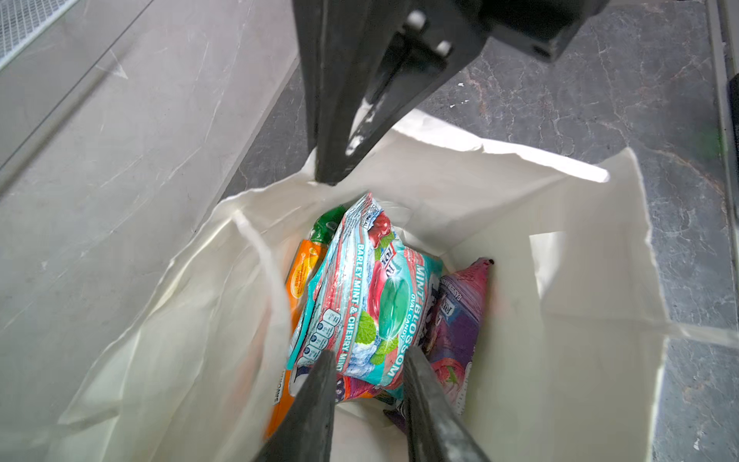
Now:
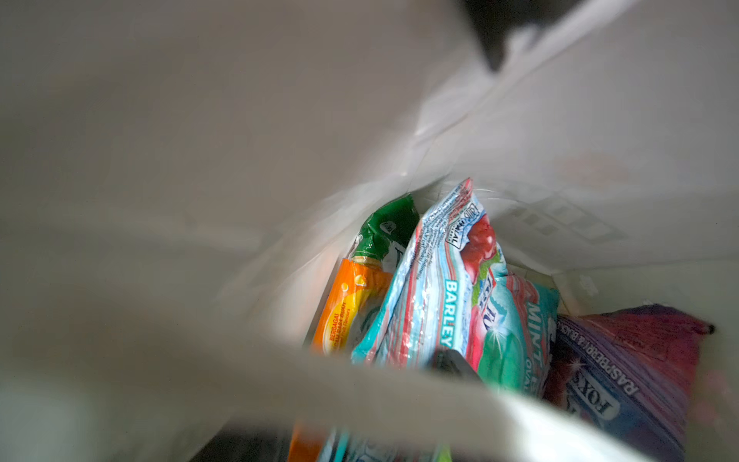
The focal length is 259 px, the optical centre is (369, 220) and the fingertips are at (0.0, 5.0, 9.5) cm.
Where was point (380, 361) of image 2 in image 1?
[323, 286]
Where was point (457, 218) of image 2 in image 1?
[366, 213]
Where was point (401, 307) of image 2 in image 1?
[334, 258]
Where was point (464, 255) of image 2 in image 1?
[369, 232]
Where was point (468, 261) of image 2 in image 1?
[371, 235]
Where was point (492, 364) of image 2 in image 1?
[389, 293]
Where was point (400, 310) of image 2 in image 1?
[333, 259]
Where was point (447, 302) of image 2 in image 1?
[358, 254]
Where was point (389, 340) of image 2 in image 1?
[328, 275]
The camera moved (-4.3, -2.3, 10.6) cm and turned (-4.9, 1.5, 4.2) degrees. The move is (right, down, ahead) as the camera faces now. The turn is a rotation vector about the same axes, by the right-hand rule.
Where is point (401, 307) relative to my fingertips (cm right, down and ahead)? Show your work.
In image 1: (334, 258)
Lens distortion: small
With the camera's turn undone = (334, 258) rotated by (4.9, -1.5, -4.2) degrees = (329, 238)
Shift in x = 329 - 401 = -72 px
Pixels from centre = 329 - 369 = -40 px
Depth = (focal length * move right - pixels from centre * move ahead) / shift = (259 * (-4.3) - (-40) * 10.6) / (-72) = (-1113.7 - (-424)) / (-72) = -689.7 / (-72) = 9.6 cm
Right of the camera ~ 1.2 cm
Down from the camera ~ 3.0 cm
From the fingertips = (right, down, depth) - fingertips = (1.2, 3.0, 9.6) - (0.0, 5.0, 9.5) = (1.2, -2.0, 0.1) cm
Is that point where the fingertips would close? no
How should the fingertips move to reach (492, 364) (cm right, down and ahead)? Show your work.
In image 1: (389, 293)
Lens distortion: small
With the camera's turn undone = (389, 293) rotated by (4.9, -1.5, -4.2) degrees = (386, 268)
Shift in x = 386 - 492 = -106 px
Pixels from centre = 386 - 369 = 17 px
Depth = (focal length * move right - pixels from centre * move ahead) / shift = (259 * (-4.3) - 17 * 10.6) / (-106) = (-1113.7 - 180.2) / (-106) = -1293.9 / (-106) = 12.2 cm
Right of the camera ~ 5.8 cm
Down from the camera ~ 6.4 cm
From the fingertips = (right, down, depth) - fingertips = (5.8, 6.4, 12.2) - (0.0, 5.0, 9.5) = (5.8, 1.4, 2.7) cm
Is that point where the fingertips would close? no
